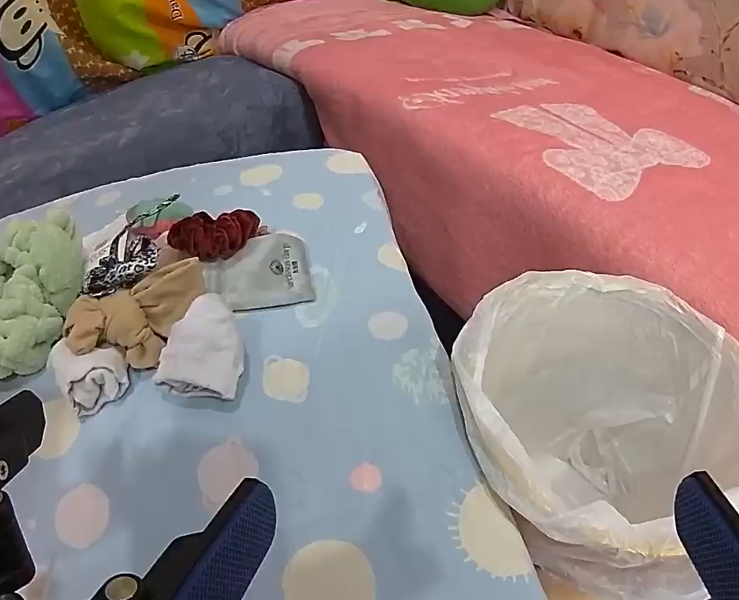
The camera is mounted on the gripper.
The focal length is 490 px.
Query: What distance separates the point at (480, 354) from the point at (665, 456)?
A. 9.5 inches B. 13.5 inches
Result: A. 9.5 inches
Query: Which object has the greater depth, the point at (628, 177) or the point at (498, 358)?
A. the point at (628, 177) B. the point at (498, 358)
Result: A. the point at (628, 177)
Query: Need depth of the point at (592, 361) from the camera.
A. 17.3 inches B. 8.2 inches
Result: A. 17.3 inches
Query: Which of the point at (475, 532) and the point at (480, 354) is the camera farther from?
A. the point at (475, 532) B. the point at (480, 354)
Result: B. the point at (480, 354)
Query: Which is further into the scene, the point at (665, 456) or the point at (737, 428)?
A. the point at (737, 428) B. the point at (665, 456)
Result: B. the point at (665, 456)
Query: In the actual world, the point at (475, 532) is how far from the point at (628, 177)?
A. 4.4 inches B. 31.9 inches C. 16.5 inches D. 8.5 inches
Result: C. 16.5 inches
